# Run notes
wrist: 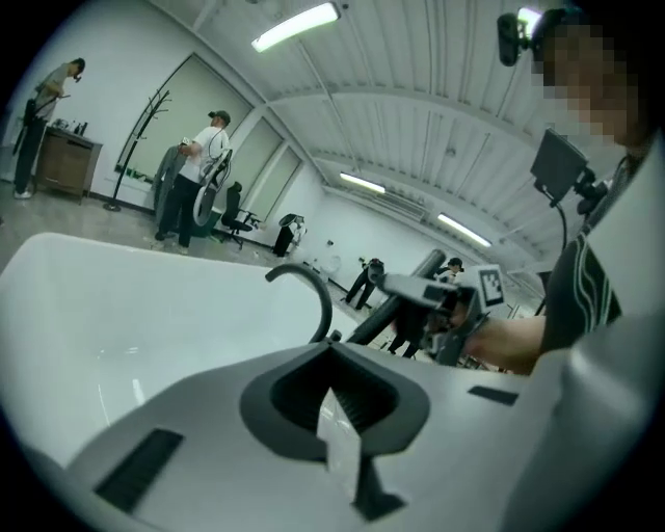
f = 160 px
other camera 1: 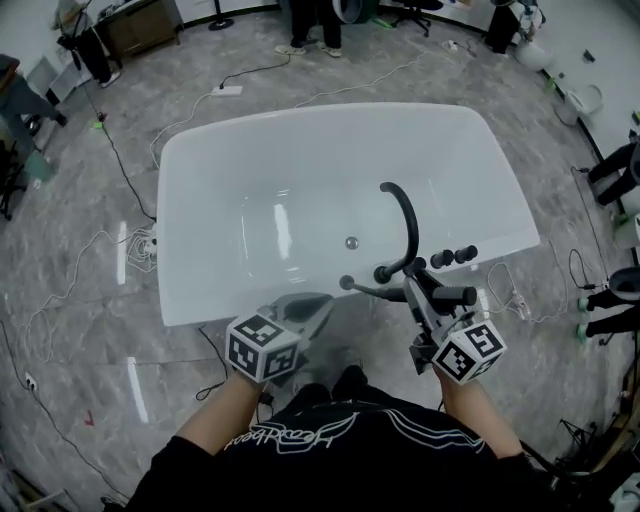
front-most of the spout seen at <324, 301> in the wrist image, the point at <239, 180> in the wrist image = spout seen at <324, 301> in the wrist image
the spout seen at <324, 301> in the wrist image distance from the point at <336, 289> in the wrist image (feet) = 11.8
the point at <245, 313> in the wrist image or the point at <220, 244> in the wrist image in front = point at <245, 313> in the wrist image
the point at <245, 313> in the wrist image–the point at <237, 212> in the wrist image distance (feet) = 8.1
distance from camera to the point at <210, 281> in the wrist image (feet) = 2.2
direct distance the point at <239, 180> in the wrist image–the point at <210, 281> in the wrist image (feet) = 9.3
